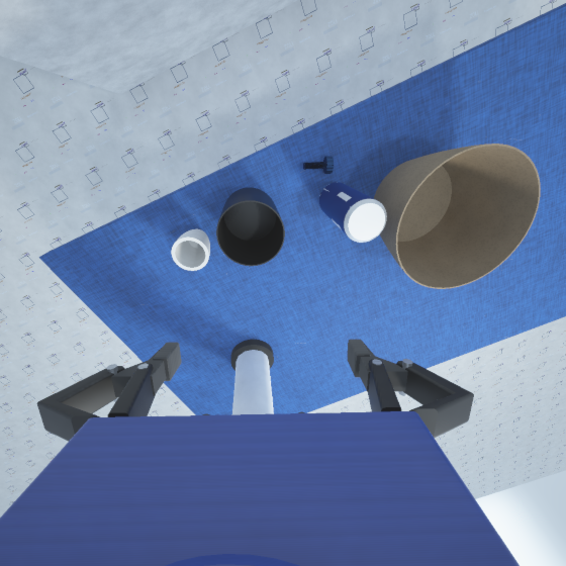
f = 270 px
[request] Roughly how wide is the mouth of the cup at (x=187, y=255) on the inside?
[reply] About 4.2 centimetres.
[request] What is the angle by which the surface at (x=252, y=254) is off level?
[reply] About 90 deg.
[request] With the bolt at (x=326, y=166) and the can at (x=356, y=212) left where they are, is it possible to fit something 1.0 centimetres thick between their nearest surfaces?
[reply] Yes.
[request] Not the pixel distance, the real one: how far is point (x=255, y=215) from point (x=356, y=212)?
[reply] About 17.6 centimetres.
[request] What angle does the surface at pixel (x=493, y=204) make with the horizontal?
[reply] About 80 deg.
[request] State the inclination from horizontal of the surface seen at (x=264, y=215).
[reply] About 0 deg.
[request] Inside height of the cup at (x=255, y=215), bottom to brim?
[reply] About 9.4 centimetres.
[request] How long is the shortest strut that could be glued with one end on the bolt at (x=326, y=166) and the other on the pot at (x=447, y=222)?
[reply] About 8.1 centimetres.
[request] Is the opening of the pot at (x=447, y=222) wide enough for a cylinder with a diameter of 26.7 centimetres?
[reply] No.
